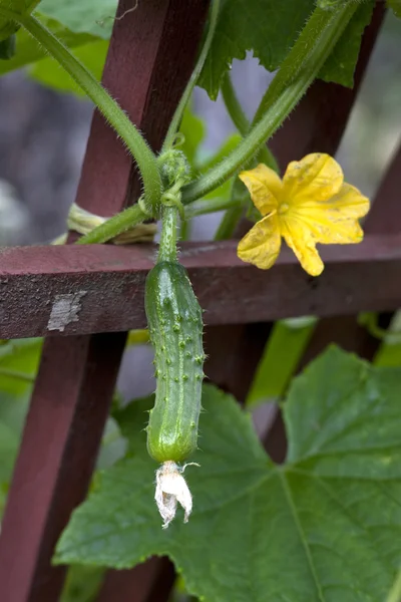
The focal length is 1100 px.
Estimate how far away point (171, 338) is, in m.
0.338
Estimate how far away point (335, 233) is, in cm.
37.8
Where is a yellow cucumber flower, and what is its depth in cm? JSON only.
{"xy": [301, 212], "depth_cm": 38.4}
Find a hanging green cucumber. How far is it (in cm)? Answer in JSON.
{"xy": [172, 369], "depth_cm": 33.2}
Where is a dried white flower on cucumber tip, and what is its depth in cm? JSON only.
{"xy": [172, 492], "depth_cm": 32.0}
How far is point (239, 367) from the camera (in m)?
0.495
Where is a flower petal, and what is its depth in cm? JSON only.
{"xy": [335, 217], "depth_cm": 38.1}
